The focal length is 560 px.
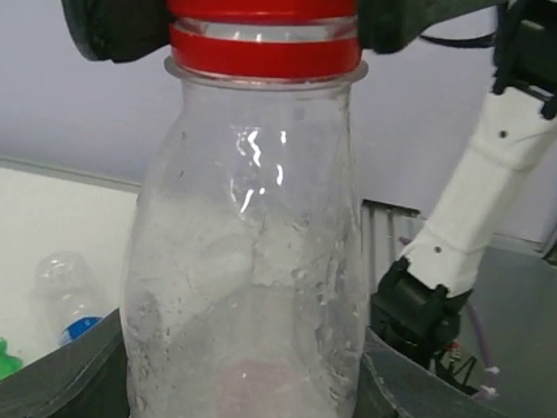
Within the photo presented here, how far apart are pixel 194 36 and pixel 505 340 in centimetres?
72.4

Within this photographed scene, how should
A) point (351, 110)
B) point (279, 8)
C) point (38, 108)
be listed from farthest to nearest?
1. point (38, 108)
2. point (351, 110)
3. point (279, 8)

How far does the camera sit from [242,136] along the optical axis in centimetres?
8.2

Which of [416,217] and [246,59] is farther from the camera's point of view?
[416,217]

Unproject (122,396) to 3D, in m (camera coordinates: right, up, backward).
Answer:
(-0.030, -0.036, -0.104)

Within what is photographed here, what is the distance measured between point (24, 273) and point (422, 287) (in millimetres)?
472

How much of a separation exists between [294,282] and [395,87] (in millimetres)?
731

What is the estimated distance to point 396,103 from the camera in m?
0.794

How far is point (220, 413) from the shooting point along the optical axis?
3.49 inches

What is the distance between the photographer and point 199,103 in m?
0.083

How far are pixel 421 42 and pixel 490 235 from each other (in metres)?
0.321

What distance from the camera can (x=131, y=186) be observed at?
87.1 centimetres

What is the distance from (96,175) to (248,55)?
85.5cm

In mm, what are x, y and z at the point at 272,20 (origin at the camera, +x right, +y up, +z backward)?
(-1, 25, -75)

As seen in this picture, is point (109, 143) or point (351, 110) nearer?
point (351, 110)

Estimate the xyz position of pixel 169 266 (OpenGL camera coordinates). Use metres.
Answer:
(-0.017, -0.009, -0.088)

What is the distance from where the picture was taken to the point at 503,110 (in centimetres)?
47.5

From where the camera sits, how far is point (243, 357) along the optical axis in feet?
0.287

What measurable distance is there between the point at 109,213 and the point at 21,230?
0.119 meters

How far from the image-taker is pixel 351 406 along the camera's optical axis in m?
0.098

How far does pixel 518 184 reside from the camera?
49.6 centimetres

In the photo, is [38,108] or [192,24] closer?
[192,24]

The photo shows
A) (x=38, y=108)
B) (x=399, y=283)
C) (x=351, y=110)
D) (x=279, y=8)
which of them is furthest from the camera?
(x=38, y=108)
